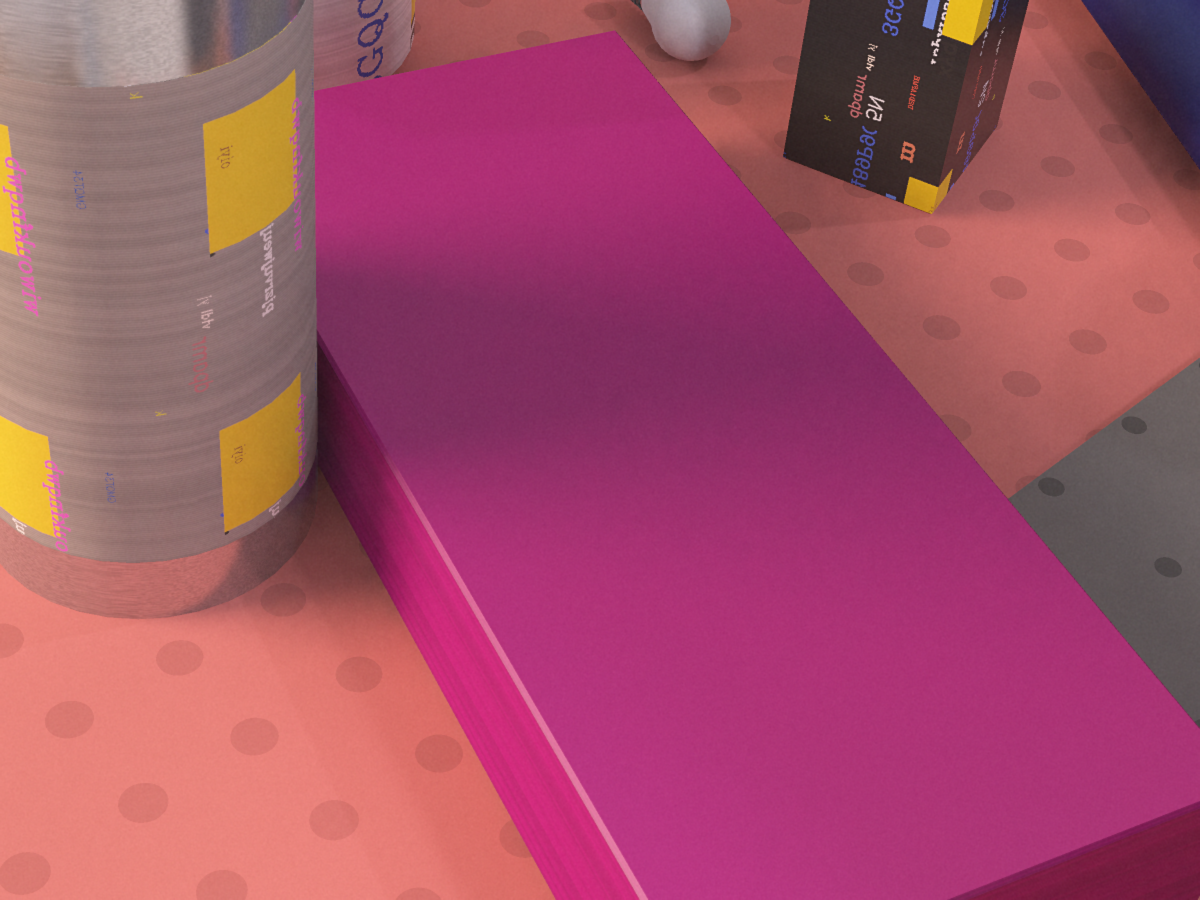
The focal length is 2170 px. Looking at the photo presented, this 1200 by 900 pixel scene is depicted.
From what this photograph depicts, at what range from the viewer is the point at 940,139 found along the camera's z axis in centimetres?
48.6

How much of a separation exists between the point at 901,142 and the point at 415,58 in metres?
0.12

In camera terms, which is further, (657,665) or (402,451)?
(402,451)

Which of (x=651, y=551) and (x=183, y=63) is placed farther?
(x=651, y=551)

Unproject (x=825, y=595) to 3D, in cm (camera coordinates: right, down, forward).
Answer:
(3.8, 2.4, 36.5)

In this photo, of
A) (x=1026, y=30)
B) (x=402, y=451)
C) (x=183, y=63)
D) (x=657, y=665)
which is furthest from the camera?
(x=1026, y=30)

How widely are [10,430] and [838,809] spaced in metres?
0.15

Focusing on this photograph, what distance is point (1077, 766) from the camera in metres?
0.34

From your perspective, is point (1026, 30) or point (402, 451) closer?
point (402, 451)

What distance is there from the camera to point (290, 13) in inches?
12.93

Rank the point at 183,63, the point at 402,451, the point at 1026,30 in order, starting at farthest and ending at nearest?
the point at 1026,30 → the point at 402,451 → the point at 183,63

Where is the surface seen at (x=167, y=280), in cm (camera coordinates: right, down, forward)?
(-6.8, -2.7, 34.1)

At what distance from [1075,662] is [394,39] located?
23.5 cm

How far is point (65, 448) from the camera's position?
364 mm

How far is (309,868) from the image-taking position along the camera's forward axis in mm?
357

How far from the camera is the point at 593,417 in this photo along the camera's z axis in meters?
0.39

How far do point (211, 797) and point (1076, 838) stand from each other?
143 millimetres

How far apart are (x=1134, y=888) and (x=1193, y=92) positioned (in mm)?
227

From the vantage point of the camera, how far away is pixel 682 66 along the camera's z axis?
1.758 ft

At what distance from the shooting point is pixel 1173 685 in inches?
15.72

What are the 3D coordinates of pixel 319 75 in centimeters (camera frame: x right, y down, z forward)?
(-6.4, -8.5, 49.4)

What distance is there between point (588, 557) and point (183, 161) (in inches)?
3.75

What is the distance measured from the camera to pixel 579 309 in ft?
1.35
